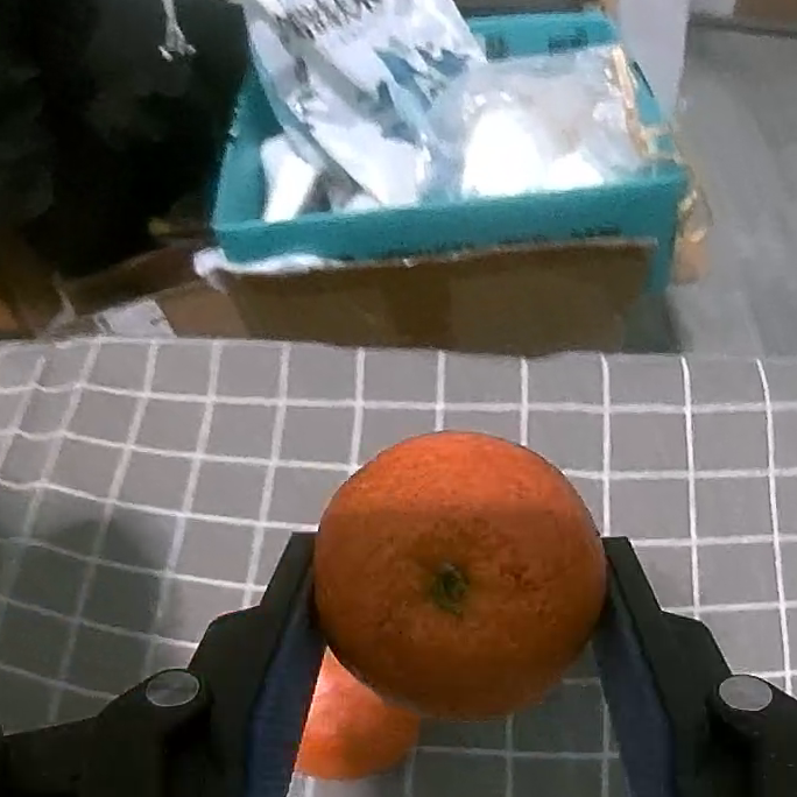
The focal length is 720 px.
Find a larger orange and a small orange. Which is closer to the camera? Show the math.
Larger orange: at (459, 561), depth ≈ 8.9 cm
Small orange: at (355, 734), depth ≈ 22.8 cm
Compare the depths: 8.9 < 22.8
Answer: larger orange
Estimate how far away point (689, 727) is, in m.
0.069
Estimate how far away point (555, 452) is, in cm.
33.4
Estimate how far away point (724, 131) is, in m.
1.153
